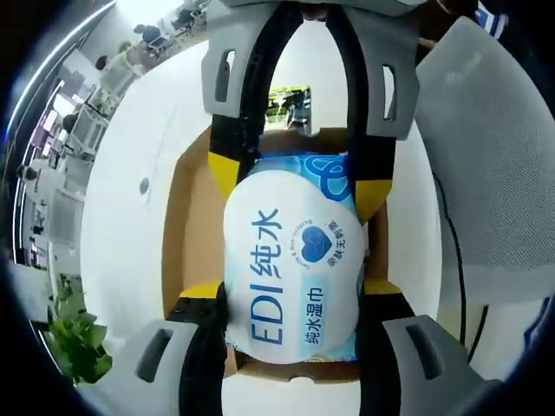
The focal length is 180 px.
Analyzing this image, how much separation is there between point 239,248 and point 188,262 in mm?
225

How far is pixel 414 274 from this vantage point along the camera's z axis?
0.692ft

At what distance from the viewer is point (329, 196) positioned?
0.307 feet

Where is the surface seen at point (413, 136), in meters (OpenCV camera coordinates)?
(0.231, -0.118, 0.261)

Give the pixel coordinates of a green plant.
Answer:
[74, 334]

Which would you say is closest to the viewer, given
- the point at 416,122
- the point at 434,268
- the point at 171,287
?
the point at 434,268

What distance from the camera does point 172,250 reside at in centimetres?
24.9

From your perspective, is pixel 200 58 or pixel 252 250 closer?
pixel 252 250

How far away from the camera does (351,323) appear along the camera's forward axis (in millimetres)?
74

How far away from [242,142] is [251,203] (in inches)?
1.26

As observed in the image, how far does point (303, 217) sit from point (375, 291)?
0.181 ft

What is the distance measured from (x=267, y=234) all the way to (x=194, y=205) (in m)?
0.242

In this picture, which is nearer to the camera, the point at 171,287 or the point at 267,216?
the point at 267,216

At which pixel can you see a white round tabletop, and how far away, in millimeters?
[130,217], 333 millimeters

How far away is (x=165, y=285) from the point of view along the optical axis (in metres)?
0.225

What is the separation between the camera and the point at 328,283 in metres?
0.080

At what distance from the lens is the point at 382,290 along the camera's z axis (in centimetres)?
7.9

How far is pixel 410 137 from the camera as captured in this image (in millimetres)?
261

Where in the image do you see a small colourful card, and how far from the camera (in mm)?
[289, 106], 311 mm

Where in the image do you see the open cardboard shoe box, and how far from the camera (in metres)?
[186,234], 0.272 metres

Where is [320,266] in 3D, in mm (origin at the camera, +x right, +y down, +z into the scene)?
(16, 31, 82)
